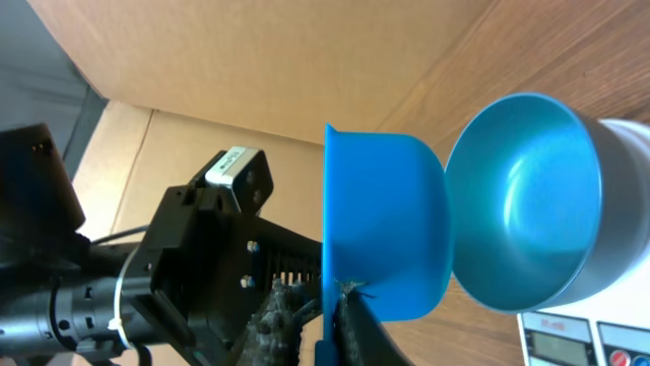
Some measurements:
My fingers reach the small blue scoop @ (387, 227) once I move 21 mm right, 12 mm up and 21 mm forward.
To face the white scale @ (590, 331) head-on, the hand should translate 205 mm right and 137 mm down.
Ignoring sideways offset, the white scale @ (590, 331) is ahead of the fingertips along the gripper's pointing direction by 109 mm.
